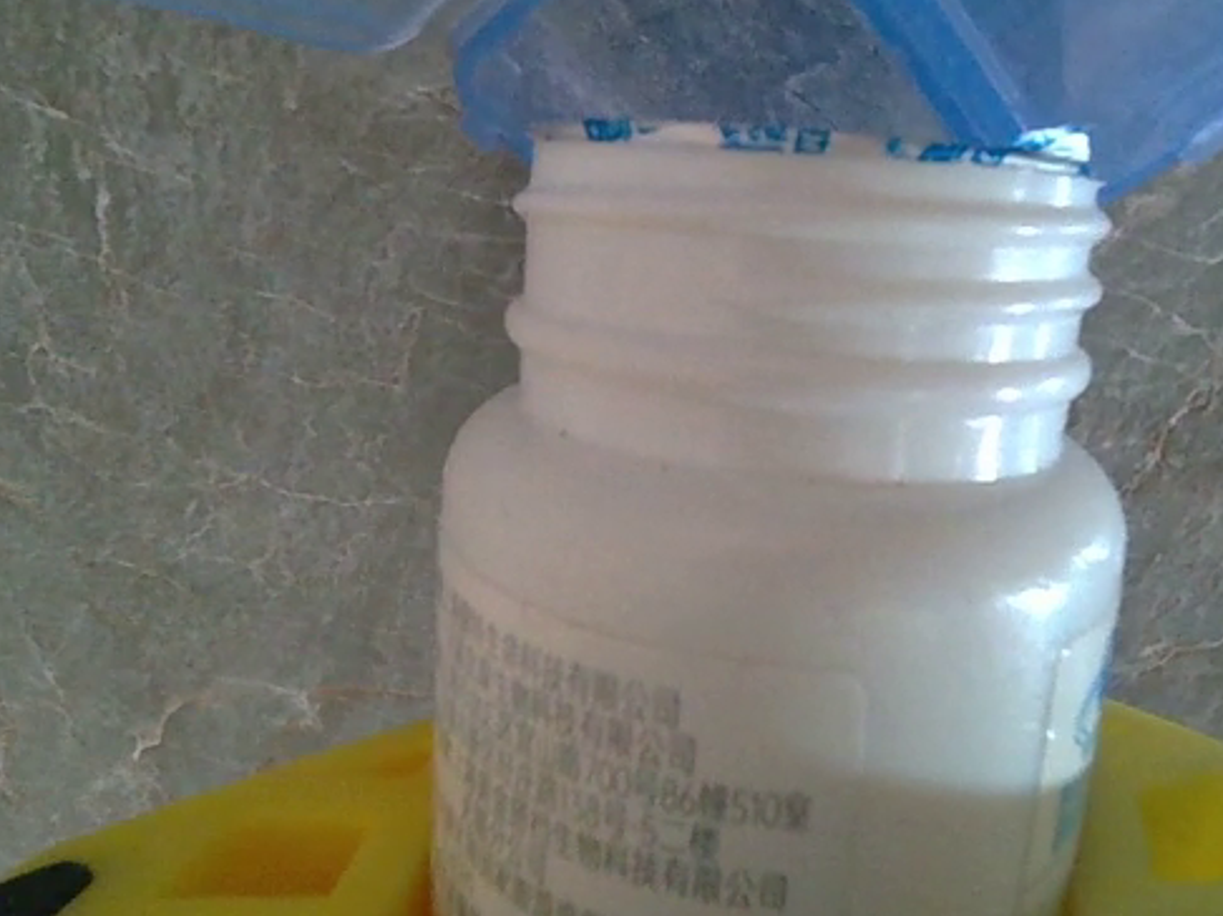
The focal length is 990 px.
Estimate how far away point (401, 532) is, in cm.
13.2
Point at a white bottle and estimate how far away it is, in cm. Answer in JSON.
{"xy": [781, 537], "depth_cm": 5.4}
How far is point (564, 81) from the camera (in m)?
0.092
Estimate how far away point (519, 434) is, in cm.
6.2
